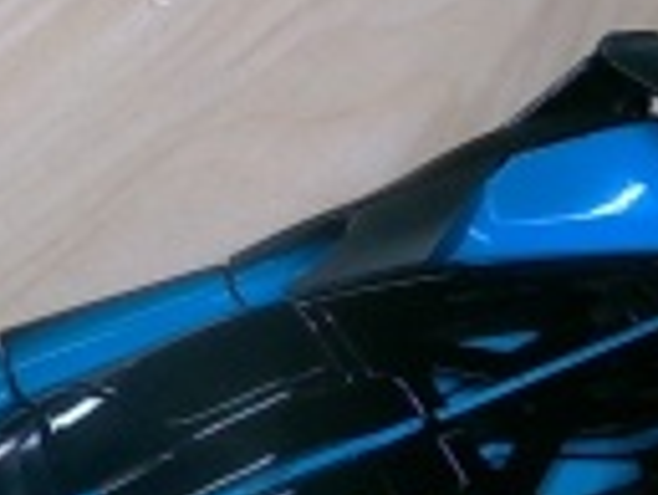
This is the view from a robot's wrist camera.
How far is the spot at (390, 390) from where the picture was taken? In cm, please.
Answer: 9.8cm
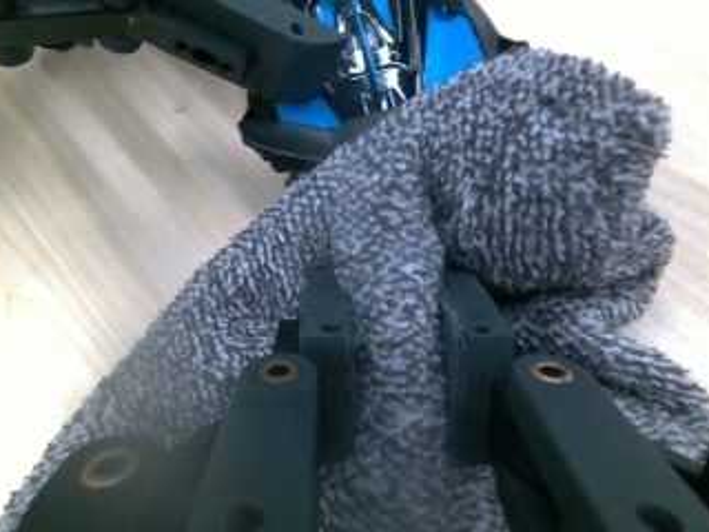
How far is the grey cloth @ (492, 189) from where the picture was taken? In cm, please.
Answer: 7.2cm
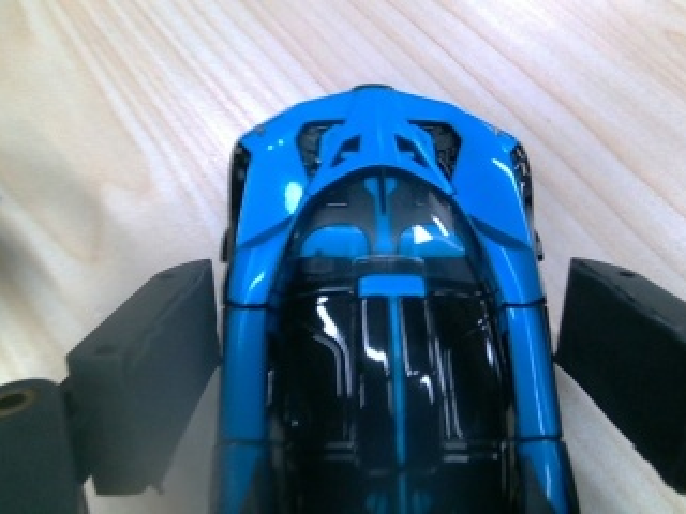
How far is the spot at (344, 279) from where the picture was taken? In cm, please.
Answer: 7.8cm
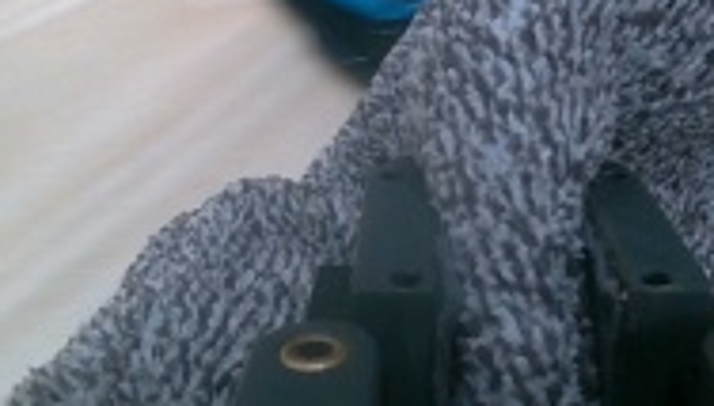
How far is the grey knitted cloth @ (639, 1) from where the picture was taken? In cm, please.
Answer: 8.3cm
